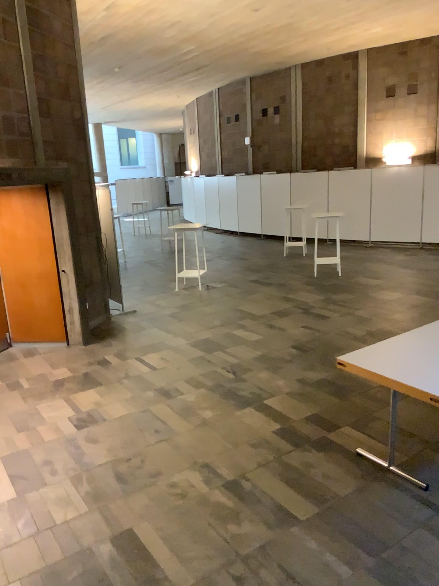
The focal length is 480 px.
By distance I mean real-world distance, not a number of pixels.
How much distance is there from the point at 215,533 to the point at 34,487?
1.35 m

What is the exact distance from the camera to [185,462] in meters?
3.58

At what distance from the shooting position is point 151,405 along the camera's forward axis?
14.8ft

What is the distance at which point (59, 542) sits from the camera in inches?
113

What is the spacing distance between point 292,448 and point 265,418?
50cm

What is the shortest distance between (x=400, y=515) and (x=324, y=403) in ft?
4.76

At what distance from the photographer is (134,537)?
114 inches

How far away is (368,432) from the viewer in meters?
3.83

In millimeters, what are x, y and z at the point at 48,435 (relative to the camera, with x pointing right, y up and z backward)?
(-1429, -1242, -4059)

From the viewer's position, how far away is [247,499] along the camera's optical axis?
316 cm

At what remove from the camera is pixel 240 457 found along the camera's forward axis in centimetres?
361

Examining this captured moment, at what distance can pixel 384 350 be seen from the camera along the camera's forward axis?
360 cm

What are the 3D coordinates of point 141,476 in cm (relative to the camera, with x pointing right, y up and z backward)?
(-55, -135, -345)

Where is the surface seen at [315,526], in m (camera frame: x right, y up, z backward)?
(0.58, -1.43, -2.89)

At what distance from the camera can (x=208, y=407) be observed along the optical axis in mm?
4406
